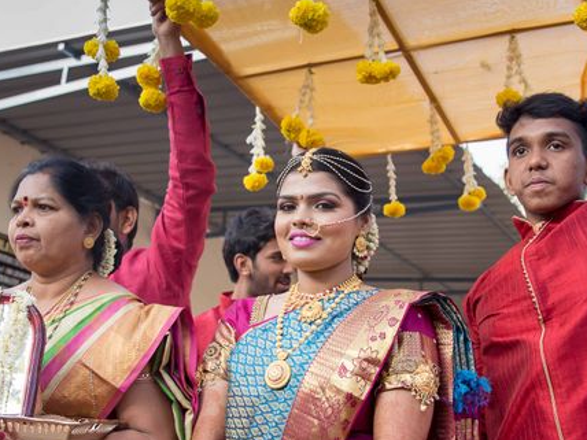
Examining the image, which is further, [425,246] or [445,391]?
[425,246]

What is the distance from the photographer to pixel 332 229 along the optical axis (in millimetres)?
2644

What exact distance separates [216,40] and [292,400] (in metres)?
1.80

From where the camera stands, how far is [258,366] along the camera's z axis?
2.52 m

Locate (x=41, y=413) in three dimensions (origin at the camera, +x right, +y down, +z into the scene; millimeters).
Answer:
(-704, 541, 2560)

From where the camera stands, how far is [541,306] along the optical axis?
2.73m

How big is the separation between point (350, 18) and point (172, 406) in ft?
5.75

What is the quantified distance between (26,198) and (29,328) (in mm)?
545

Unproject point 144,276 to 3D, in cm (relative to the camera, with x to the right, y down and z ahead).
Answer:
(-58, 22, 360)

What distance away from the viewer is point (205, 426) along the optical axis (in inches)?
100

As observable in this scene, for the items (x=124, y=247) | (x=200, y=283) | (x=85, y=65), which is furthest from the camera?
(x=200, y=283)

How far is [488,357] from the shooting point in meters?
2.84

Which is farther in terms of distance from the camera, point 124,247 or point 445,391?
point 124,247

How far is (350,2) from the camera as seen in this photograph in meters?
3.54

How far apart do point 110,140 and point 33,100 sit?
1867mm

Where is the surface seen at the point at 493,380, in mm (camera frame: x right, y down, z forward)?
(617, 495, 2789)

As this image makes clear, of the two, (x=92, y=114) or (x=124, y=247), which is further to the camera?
(x=92, y=114)

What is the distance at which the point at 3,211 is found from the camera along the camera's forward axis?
970cm

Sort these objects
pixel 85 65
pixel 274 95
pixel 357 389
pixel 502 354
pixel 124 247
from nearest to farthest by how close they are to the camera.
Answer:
pixel 357 389 < pixel 502 354 < pixel 124 247 < pixel 274 95 < pixel 85 65

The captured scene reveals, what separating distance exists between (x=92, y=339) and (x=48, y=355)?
0.13m

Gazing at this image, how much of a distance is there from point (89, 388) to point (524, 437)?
1.25 metres

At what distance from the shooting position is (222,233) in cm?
1229

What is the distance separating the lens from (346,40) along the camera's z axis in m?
3.81
